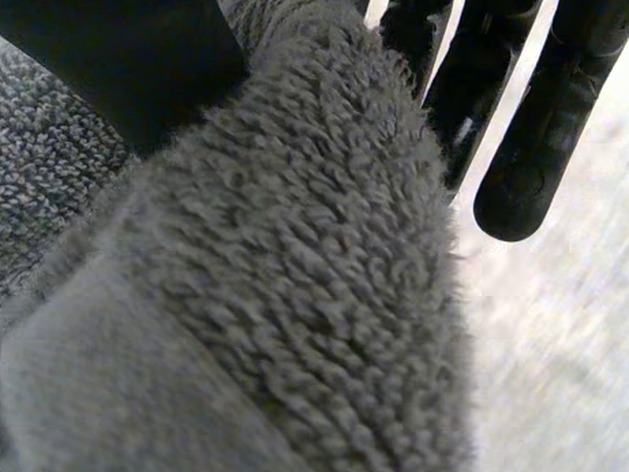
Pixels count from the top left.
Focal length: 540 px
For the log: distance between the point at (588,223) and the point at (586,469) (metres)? 0.275
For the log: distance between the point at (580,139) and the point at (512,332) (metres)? 0.265
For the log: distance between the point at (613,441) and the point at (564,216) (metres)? 0.255
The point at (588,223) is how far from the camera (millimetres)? 623
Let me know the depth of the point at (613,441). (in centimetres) 54.4
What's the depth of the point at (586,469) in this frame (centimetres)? 54.0
